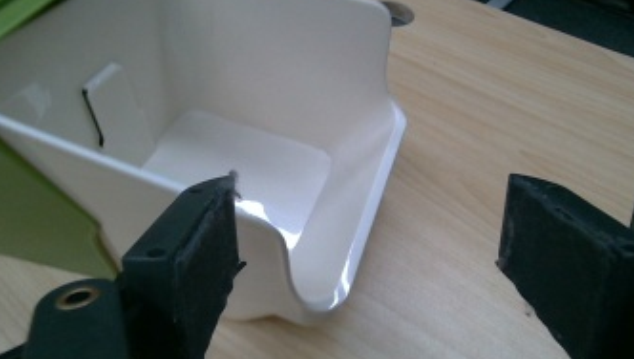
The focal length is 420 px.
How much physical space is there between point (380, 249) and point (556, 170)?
15.0 centimetres

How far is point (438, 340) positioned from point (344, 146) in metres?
0.13

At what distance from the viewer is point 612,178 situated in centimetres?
29.0

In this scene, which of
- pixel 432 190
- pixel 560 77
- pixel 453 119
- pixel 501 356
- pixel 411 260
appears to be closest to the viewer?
pixel 501 356

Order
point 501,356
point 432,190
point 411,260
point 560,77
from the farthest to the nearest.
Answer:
point 560,77, point 432,190, point 411,260, point 501,356

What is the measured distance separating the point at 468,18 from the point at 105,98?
0.35 m

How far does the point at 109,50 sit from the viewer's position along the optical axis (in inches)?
8.78

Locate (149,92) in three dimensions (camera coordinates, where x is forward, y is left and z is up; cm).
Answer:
(26.4, 10.5, 5.5)

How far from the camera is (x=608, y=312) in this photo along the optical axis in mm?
66

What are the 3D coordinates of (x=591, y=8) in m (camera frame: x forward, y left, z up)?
(1.714, -1.180, 0.736)

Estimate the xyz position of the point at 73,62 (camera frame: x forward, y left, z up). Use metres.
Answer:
(0.202, 0.117, 0.057)

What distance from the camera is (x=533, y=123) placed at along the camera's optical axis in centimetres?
32.1

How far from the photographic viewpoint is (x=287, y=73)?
0.26 m

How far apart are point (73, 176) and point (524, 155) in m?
0.28

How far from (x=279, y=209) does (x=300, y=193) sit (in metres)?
0.02

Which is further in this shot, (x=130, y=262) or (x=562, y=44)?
(x=562, y=44)

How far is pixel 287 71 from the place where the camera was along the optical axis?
25.8 centimetres

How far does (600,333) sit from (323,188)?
0.21 meters

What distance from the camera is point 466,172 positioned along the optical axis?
286 millimetres

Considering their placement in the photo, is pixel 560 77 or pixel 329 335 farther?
pixel 560 77

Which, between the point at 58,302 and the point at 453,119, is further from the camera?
the point at 453,119

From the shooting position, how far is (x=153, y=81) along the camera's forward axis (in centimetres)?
26.4

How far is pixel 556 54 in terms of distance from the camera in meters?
0.38
